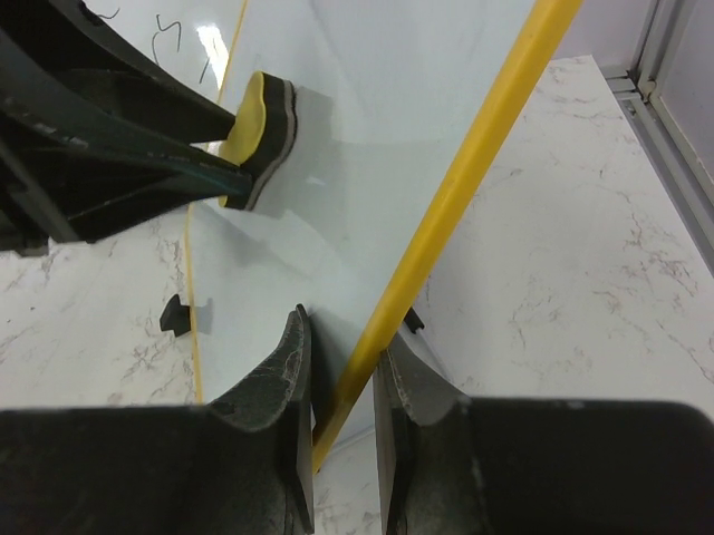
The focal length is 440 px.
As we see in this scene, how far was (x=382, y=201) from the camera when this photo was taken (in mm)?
121

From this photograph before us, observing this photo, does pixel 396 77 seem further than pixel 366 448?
No

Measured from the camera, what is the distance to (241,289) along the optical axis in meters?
0.245

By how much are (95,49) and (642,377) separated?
0.330m

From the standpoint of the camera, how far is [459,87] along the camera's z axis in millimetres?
99

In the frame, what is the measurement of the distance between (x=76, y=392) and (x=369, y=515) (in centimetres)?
25.0

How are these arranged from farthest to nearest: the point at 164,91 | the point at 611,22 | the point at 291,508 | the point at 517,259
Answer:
the point at 611,22
the point at 517,259
the point at 164,91
the point at 291,508

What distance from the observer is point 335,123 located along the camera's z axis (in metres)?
0.160

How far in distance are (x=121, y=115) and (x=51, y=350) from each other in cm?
27.6

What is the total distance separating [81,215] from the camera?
0.584 ft

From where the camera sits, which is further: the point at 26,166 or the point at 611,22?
the point at 611,22

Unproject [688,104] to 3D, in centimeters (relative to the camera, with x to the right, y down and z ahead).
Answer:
(33.5, -16.5, 43.2)

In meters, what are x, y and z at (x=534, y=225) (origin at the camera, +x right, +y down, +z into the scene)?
(0.148, -0.035, 0.358)

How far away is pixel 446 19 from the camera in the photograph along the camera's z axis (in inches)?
4.19

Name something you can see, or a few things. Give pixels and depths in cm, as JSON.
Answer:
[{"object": "eraser", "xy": [262, 135], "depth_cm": 19.3}]

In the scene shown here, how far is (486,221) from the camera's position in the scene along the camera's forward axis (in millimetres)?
370

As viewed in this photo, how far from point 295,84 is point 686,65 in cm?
44.6

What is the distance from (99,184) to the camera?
0.579ft
